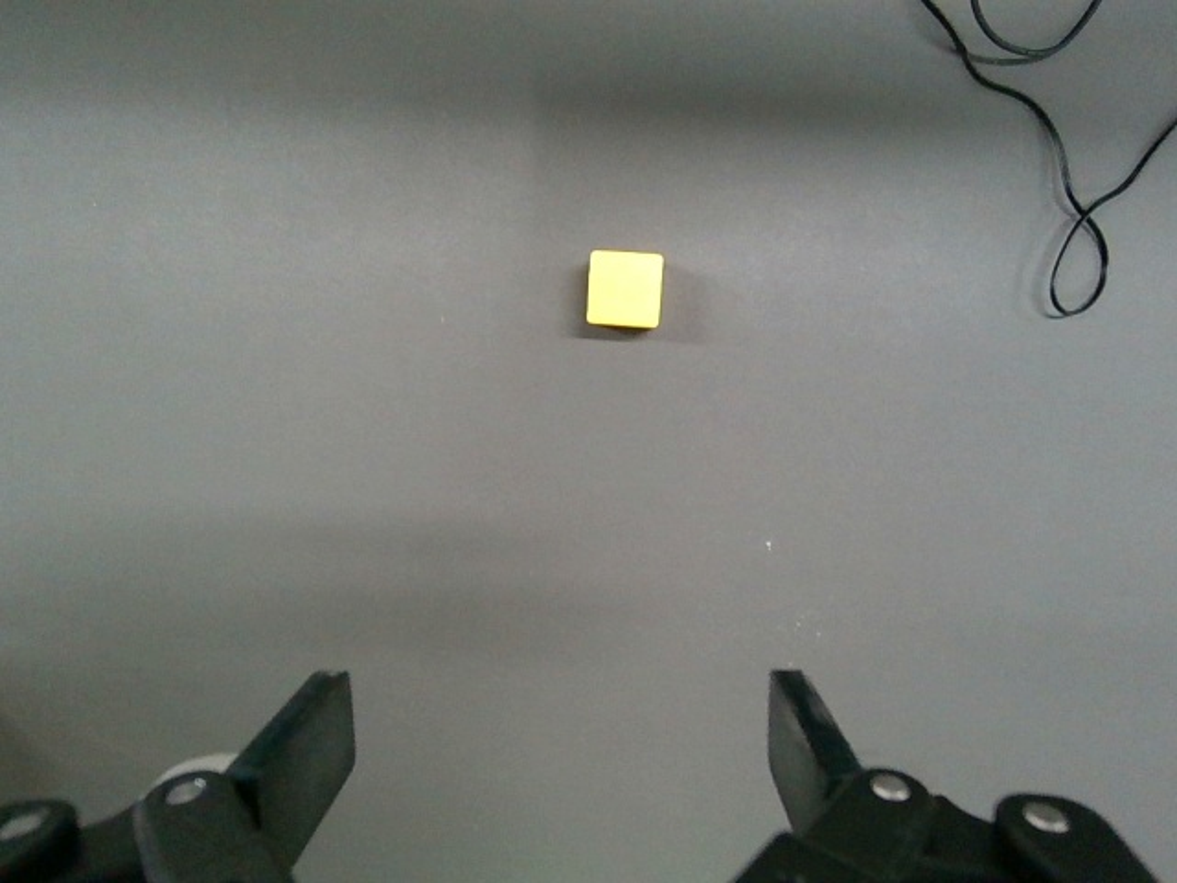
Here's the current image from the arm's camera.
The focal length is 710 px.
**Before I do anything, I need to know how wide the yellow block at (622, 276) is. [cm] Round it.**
5 centimetres

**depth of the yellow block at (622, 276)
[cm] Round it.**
49 centimetres

